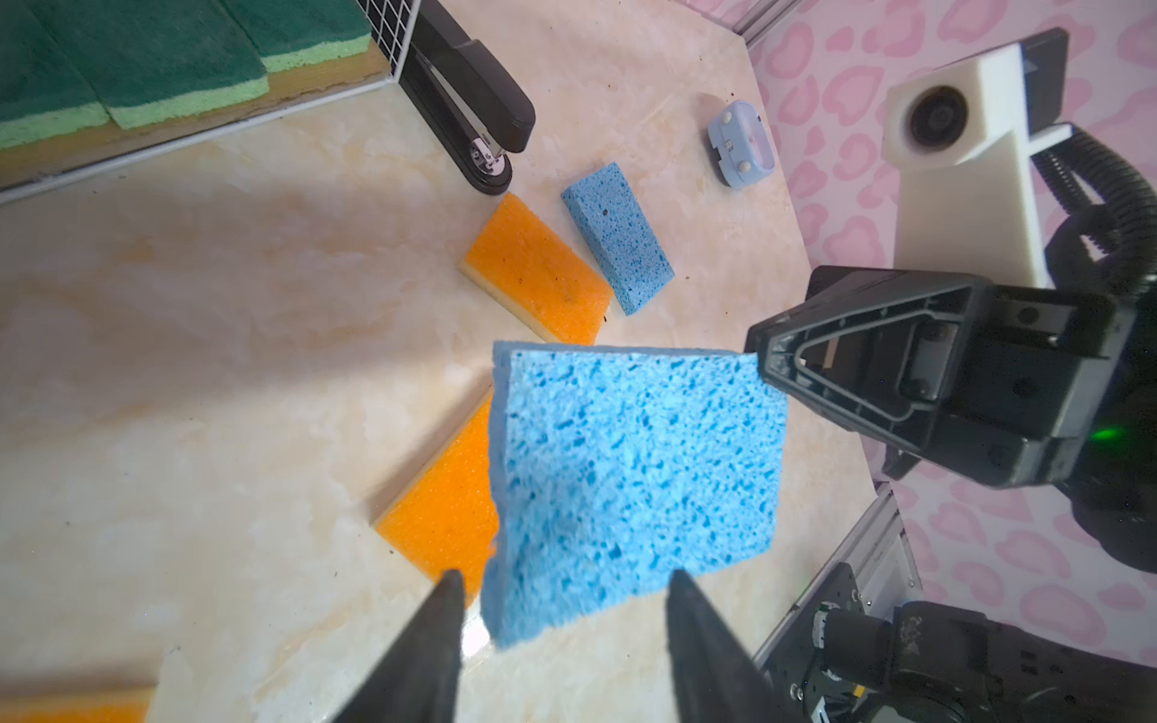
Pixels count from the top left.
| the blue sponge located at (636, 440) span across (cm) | 7 |
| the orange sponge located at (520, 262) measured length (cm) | 12 |
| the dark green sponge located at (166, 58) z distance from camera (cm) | 19 |
